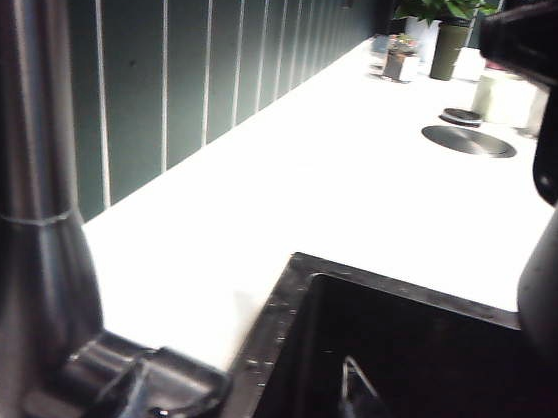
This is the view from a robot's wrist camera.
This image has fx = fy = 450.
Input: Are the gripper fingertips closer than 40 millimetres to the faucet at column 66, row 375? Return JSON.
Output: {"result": false}
